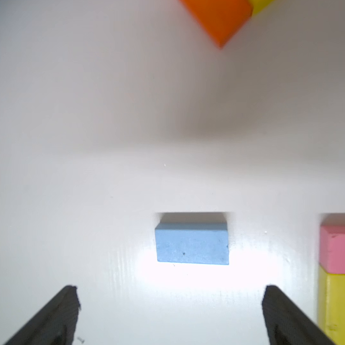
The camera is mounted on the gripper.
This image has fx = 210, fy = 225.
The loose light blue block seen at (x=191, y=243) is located 8.2 cm from the end effector's fingertips.
